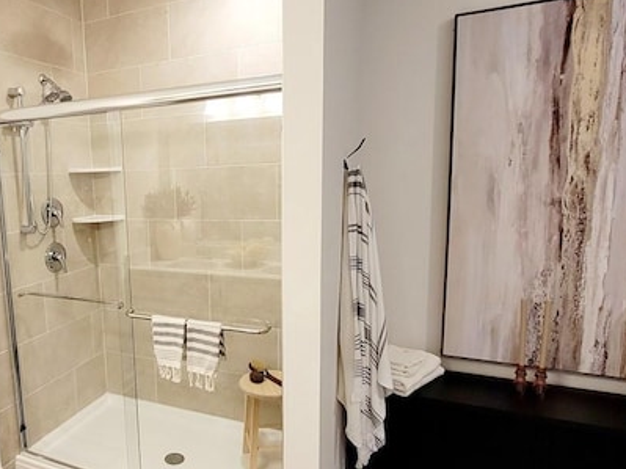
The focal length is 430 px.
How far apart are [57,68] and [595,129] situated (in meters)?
2.46

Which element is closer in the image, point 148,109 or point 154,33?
point 148,109

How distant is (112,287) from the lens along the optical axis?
208 cm

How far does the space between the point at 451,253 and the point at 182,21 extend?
1719 mm

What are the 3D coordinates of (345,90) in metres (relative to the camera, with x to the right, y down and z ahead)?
(0.11, -0.53, 1.61)

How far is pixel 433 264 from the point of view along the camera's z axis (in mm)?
2104

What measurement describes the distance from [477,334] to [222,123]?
1510mm

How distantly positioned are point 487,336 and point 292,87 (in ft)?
4.73

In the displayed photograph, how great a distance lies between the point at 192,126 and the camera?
2017mm

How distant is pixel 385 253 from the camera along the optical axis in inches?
84.8

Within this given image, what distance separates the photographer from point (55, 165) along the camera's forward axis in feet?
6.42

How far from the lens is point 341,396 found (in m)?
1.71

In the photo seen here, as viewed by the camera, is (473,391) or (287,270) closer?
(287,270)

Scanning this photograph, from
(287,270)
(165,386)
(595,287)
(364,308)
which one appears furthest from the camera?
(165,386)

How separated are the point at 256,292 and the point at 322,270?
3.07 feet

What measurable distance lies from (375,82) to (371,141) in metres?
0.27

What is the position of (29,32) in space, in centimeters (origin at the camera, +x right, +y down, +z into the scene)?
(-137, -98, 190)

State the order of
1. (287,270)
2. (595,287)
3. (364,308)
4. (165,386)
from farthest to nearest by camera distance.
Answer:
(165,386)
(595,287)
(364,308)
(287,270)

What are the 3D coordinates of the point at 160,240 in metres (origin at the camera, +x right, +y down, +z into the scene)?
(-0.80, 0.03, 2.14)

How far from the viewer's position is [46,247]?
6.58ft

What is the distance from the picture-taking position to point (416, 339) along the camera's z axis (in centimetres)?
216

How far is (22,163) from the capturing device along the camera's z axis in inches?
73.1
